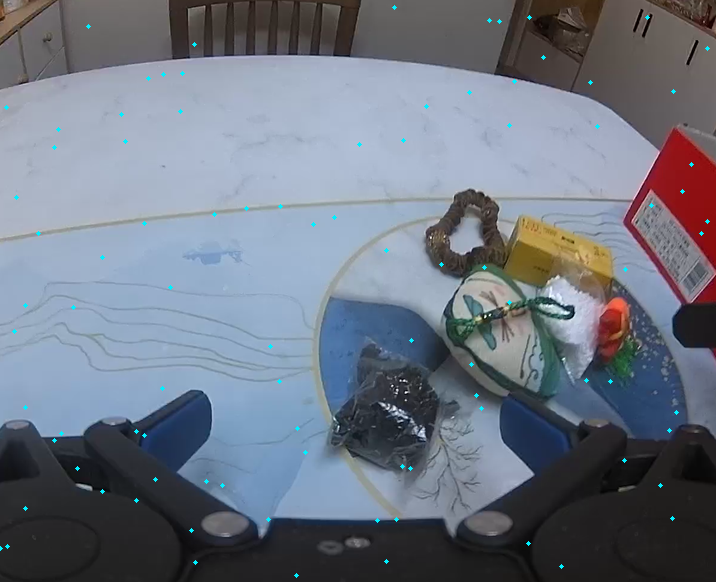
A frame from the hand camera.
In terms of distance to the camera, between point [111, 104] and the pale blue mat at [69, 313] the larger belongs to point [111, 104].
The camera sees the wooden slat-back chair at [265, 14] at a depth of 92.5 centimetres.
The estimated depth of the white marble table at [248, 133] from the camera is 35.9 centimetres.
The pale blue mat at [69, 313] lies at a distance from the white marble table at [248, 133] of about 21.7 centimetres.
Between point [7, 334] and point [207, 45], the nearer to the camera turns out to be point [7, 334].
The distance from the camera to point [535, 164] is 40.4 centimetres.
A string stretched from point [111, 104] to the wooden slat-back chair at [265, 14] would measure 73.1 centimetres.
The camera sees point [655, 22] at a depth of 160.8 centimetres.
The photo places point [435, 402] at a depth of 19.0 centimetres.
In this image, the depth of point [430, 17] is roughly 111.1 centimetres.
